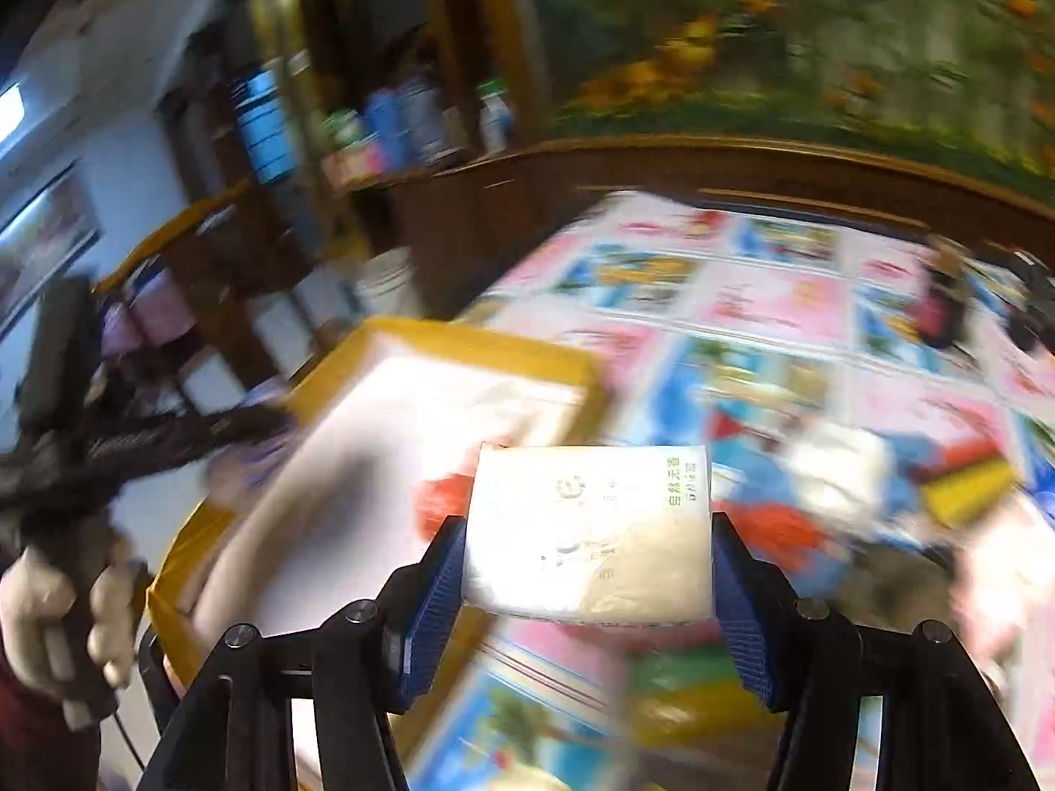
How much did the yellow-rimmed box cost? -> Can't tell from a photo.
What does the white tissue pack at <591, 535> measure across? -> 62 millimetres
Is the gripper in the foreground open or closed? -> Its jaws are partly open, closed around a pale rectangular pack held between them.
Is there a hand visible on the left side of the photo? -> Yes, a hand is gripping a dark handle there.
